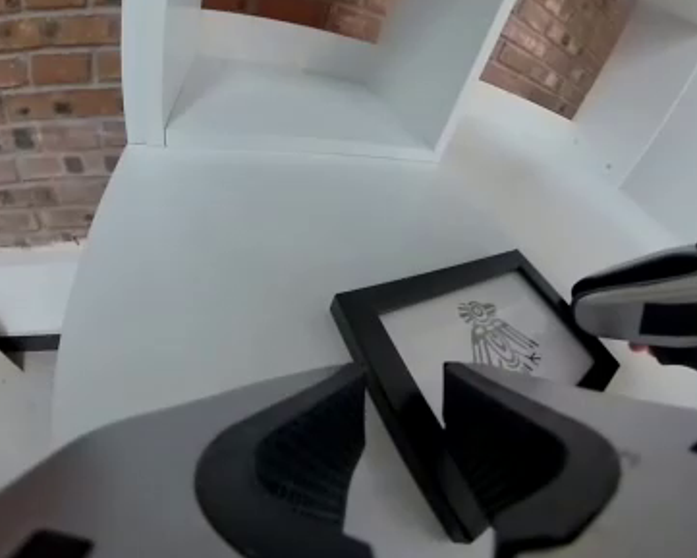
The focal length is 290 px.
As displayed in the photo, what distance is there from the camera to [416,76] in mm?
286

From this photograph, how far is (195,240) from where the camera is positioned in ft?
0.52

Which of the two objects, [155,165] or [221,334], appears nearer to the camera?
[221,334]

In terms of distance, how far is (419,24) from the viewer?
25.9 centimetres

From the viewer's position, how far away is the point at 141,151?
0.626 feet

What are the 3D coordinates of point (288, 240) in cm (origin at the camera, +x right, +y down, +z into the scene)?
(-3.6, -2.2, 17.4)

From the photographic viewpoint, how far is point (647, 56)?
37.1 cm

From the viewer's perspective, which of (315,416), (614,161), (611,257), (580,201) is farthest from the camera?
(614,161)

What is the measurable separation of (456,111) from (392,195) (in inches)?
4.93

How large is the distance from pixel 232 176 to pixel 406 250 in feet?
0.44

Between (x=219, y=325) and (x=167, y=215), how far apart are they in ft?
0.27

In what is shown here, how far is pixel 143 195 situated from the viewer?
0.17 m

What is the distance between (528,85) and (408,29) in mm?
566

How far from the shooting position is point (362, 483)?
0.341 ft

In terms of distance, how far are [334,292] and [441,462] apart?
0.308 ft

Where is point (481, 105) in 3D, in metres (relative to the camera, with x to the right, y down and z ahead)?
(0.282, -0.372, 0.511)

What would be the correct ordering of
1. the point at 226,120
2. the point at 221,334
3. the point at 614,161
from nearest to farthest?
the point at 221,334 → the point at 226,120 → the point at 614,161

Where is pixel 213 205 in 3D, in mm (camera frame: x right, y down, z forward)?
(-86, -44, 177)

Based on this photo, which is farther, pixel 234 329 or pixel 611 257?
pixel 611 257

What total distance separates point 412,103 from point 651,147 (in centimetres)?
73.7

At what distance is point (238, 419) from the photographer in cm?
7.7

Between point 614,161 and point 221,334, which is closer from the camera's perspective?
point 221,334

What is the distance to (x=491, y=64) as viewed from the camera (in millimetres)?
518
